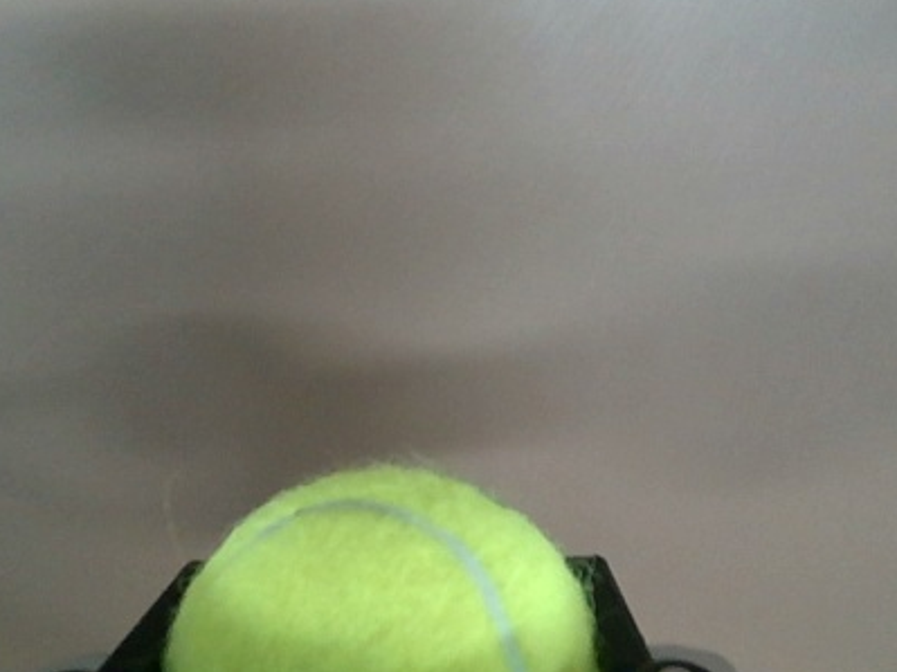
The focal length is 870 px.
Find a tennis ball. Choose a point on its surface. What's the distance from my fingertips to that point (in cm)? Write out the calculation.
Where the fingertips would meet: pixel (395, 592), depth ≈ 16.4 cm
Tennis ball: pixel (381, 643), depth ≈ 10.3 cm
Ahead = object depth - fingertip depth = 10.3 - 16.4 = -6.1 cm
Right of the fingertips ≈ 0.2 cm
Down from the fingertips ≈ -1.6 cm
Total distance = √(ahead² + right² + down²) = √((-6.1)² + 0.2² + (-1.6)²) = 6.3 cm
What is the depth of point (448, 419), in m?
0.255
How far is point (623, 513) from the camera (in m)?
0.266
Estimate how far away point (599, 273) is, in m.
0.242
